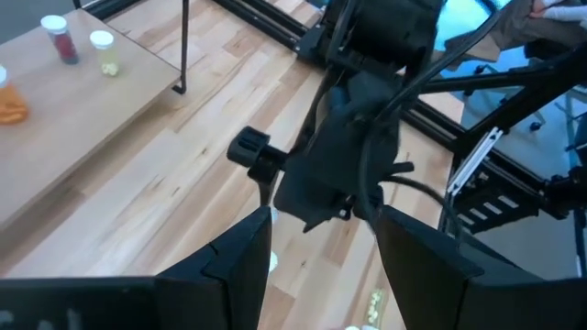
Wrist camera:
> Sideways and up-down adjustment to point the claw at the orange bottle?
left: 35.1 centimeters and up: 0.5 centimeters
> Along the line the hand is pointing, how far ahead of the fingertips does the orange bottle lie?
about 26.0 centimeters
